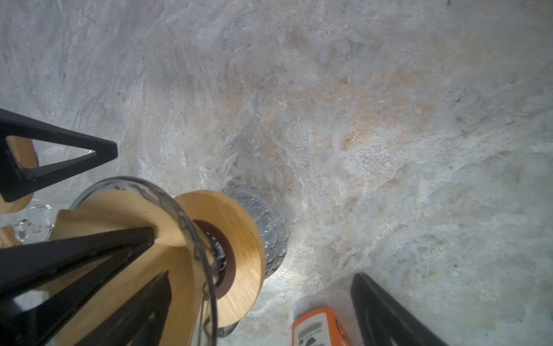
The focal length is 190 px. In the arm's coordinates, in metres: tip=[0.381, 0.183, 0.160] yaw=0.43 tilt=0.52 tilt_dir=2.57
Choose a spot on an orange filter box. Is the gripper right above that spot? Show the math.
Orange filter box: pixel (317, 329)
Spot straight below the gripper: (295, 212)
Gap right in the picture ~ 0.028 m
Gap up in the picture ~ -0.106 m
Picture right, in the arm's axes = (cos(yaw), sin(yaw)) = (cos(0.43), sin(0.43)) = (0.909, 0.417)
Picture up, in the arm's axes = (-sin(yaw), cos(yaw)) = (-0.417, 0.909)
Move = gap right * picture right + gap up * picture up = 0.028 * (0.909, 0.417) + (-0.106) * (-0.417, 0.909) = (0.070, -0.085) m
Goal = tip + move = (0.381, 0.183) + (0.070, -0.085) = (0.451, 0.098) m
Distance to move = sqrt(0.070**2 + (-0.085)**2) = 0.110 m
Lined up (within 0.02 m)? 0.110 >= 0.02, so no
